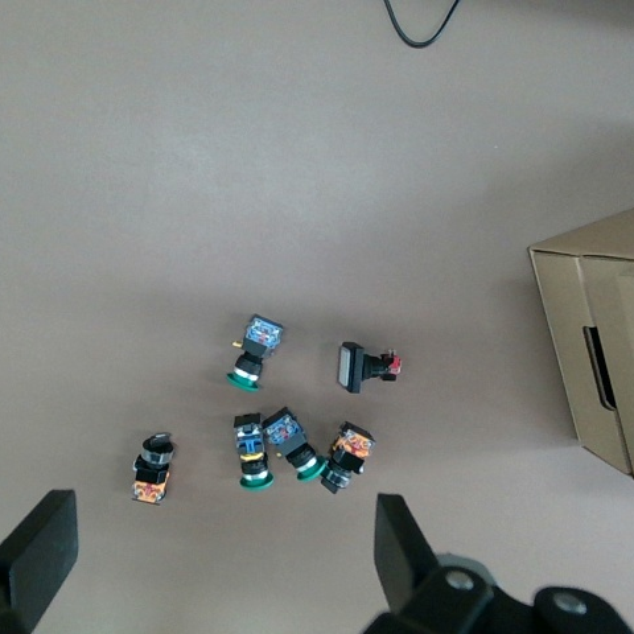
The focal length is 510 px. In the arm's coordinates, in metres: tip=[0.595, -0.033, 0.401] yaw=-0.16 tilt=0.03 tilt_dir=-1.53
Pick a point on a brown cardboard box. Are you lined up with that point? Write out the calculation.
Brown cardboard box: pixel (597, 270)
Going straight down, the gripper lands at: (249, 324)
Gap right in the image: about 0.308 m
Gap up in the image: about 0.061 m
Image right, in the arm's axes = (cos(yaw), sin(yaw)) = (cos(-0.16), sin(-0.16)) = (0.987, -0.159)
Image up, in the arm's axes = (-sin(yaw), cos(yaw)) = (0.159, 0.987)
Move = gap right * image right + gap up * image up = 0.308 * (0.987, -0.159) + 0.061 * (0.159, 0.987) = (0.314, 0.011) m
Goal = tip + move = (0.595, -0.033) + (0.314, 0.011) = (0.909, -0.022) m
Distance to move = sqrt(0.314^2 + 0.011^2) = 0.314 m
Lined up (within 0.02 m)? 0.314 >= 0.02, so no
